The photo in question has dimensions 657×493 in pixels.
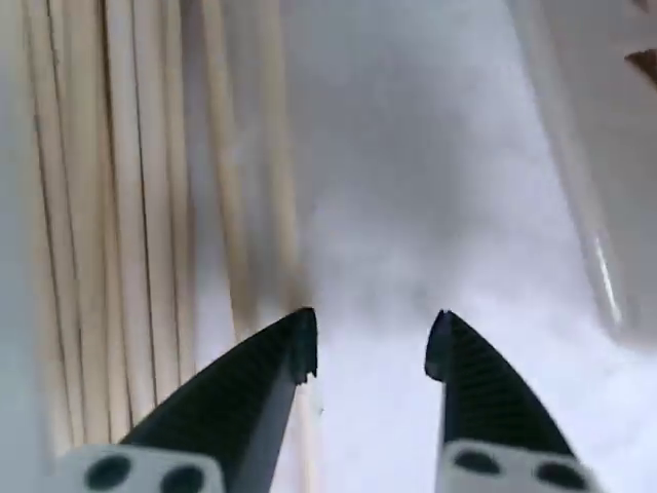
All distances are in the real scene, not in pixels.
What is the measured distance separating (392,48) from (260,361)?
8.0cm

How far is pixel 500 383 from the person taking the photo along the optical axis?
0.097 metres

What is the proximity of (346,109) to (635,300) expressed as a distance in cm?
9.8

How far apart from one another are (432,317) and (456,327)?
0.055 feet

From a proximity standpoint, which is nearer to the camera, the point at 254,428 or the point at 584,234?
the point at 254,428

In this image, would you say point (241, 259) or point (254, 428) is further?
point (241, 259)

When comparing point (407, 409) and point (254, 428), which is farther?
point (407, 409)

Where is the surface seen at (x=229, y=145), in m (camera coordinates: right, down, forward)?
(-0.027, -0.025, 0.115)

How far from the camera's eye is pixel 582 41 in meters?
0.110

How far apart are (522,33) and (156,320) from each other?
11.7 cm

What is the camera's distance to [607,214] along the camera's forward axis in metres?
0.125

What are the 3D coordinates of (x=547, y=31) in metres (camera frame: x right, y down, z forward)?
(0.049, -0.051, 0.110)

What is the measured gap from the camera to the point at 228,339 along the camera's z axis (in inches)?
5.13

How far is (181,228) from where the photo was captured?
119 mm

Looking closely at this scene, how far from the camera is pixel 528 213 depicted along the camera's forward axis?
0.411 ft

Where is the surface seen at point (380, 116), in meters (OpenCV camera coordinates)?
(0.010, -0.033, 0.116)

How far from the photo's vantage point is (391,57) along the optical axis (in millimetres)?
112

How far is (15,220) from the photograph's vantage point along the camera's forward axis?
115mm

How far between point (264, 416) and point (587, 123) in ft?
0.341

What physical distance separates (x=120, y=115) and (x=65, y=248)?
0.120 feet

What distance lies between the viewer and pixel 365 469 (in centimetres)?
14.7
